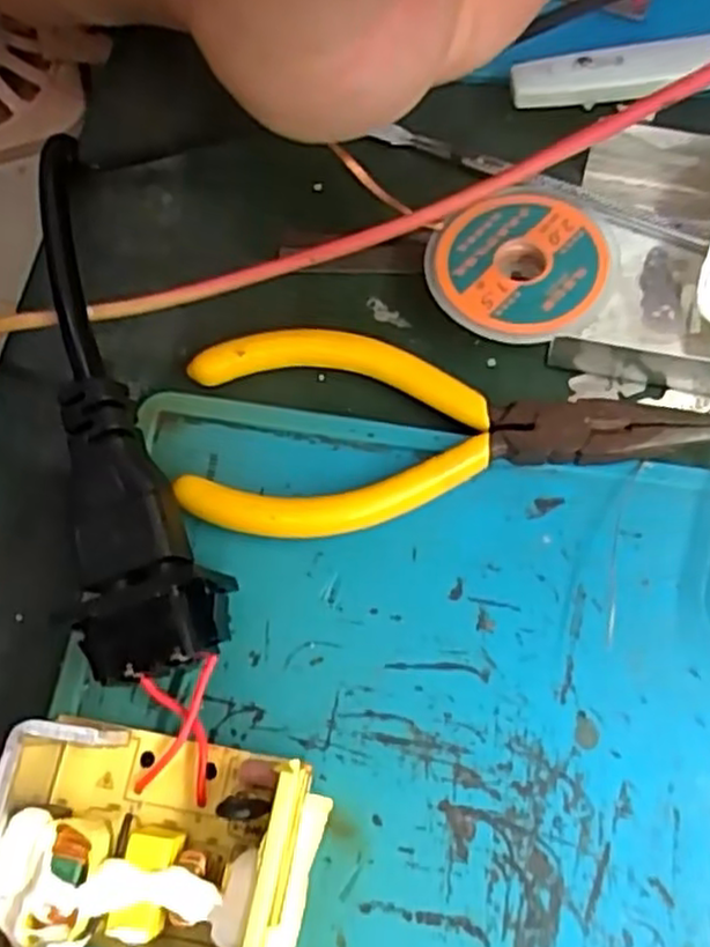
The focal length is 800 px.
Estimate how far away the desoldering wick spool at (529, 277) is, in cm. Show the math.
Edges: (424, 267), (613, 267)
Actual size ≈ 4.7 cm
Size in the image = 613 - 424 = 189 px
Distance = focal length × actual size / size in the image = 800 × 4.7 / 189 = 19.9 cm
